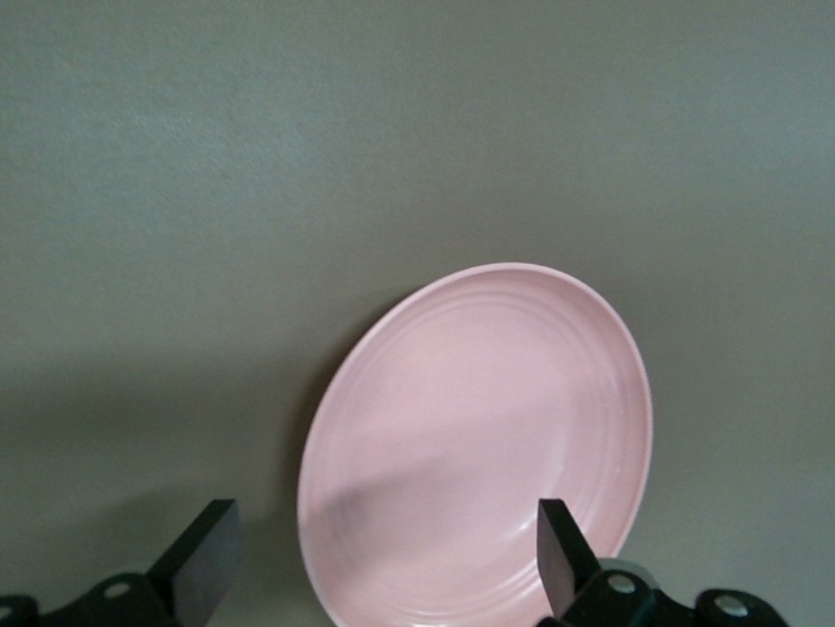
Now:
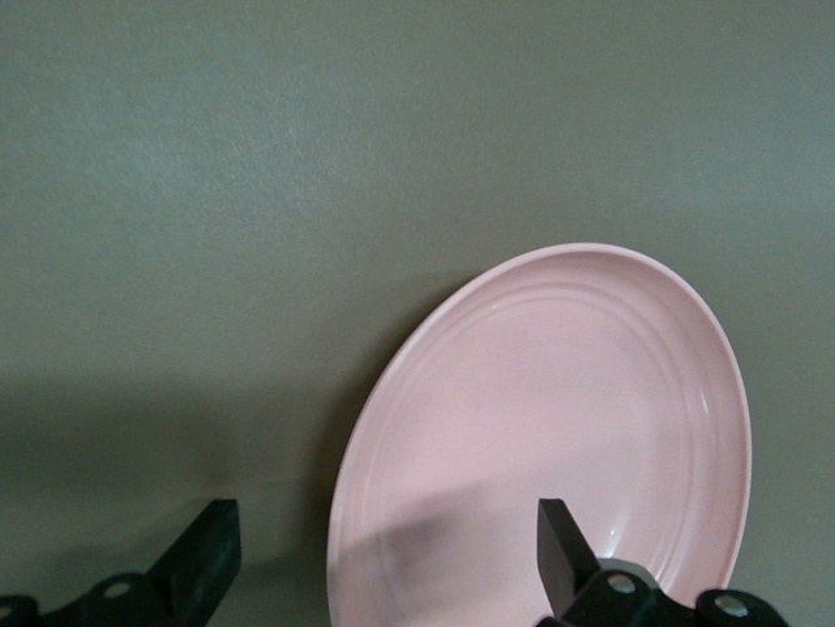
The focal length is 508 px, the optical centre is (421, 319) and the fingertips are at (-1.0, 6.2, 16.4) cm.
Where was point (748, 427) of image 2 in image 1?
[648, 399]
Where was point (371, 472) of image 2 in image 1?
[331, 449]
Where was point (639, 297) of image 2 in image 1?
[556, 299]
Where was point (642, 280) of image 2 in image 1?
[557, 288]
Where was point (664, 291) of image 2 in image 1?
[575, 295]
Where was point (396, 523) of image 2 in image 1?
[355, 487]
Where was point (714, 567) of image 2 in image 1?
[623, 508]
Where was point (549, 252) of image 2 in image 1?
[476, 271]
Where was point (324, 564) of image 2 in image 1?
[301, 521]
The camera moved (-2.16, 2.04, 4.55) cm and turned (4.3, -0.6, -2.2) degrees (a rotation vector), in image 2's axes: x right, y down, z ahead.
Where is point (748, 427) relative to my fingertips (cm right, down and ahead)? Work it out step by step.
In image 1: (648, 399)
Lens distortion: small
Corrected for the turn = (648, 399) rotated by (-4.3, 0.6, 2.2) degrees = (654, 448)
Parallax in x = 654 − 748 = -94 px
Pixels from centre = 654 − 421 = 233 px
Depth = (focal length × move right − pixels from centre × move ahead) / parallax = (508 × (-2.16) − 233 × 4.55) / (-94) = (-1097.28 − 1060.15) / (-94) = -2157.43 / (-94) = 23.0 cm
Right of the camera ≈ 15.0 cm
Down from the camera ≈ 5.0 cm
Offset = (right, down, depth) − fingertips = (15.0, 5.0, 23.0) − (-1.0, 6.2, 16.4) = (16.0, -1.2, 6.6) cm
If I closed now, would that point be between the fingertips? no
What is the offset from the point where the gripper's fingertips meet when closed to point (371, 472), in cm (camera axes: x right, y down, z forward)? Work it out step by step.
In image 1: (331, 449)
Lens distortion: small
Corrected for the turn = (331, 449) rotated by (-4.3, 0.6, 2.2) degrees = (329, 487)
Parallax in x = 329 − 371 = -42 px
Pixels from centre = 329 − 421 = -92 px
Depth = (focal length × move right − pixels from centre × move ahead) / parallax = (508 × (-2.16) − (-92) × 4.55) / (-42) = (-1097.28 − (-418.6)) / (-42) = -678.68 / (-42) = 16.2 cm
Right of the camera = (x − centre x) × depth / focal length = (371 − 421) × 16.2 / 508 = -1.6 cm
Down from the camera = (y − centre y) × depth / focal length = (472 − 319) × 16.2 / 508 = 4.9 cm
Offset = (right, down, depth) − fingertips = (-1.6, 4.9, 16.2) − (-1.0, 6.2, 16.4) = (-0.6, -1.3, -0.2) cm
If I closed now, would that point be between the fingertips? maybe
